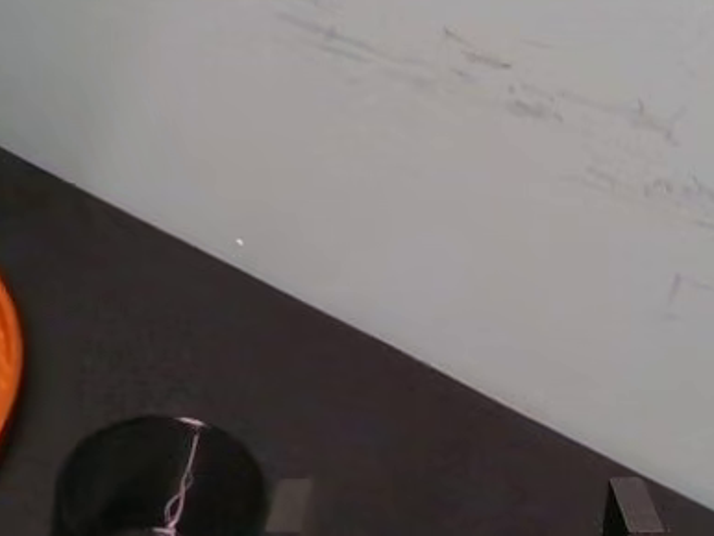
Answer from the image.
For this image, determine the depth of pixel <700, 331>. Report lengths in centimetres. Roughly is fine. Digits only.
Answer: 39
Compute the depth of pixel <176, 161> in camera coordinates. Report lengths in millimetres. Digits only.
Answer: 490
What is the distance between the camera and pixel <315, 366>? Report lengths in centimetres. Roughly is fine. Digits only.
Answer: 42
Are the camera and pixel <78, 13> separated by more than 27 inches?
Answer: no
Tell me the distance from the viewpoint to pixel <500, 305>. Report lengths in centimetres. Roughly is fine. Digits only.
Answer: 43
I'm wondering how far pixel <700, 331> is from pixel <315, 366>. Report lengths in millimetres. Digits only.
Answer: 218
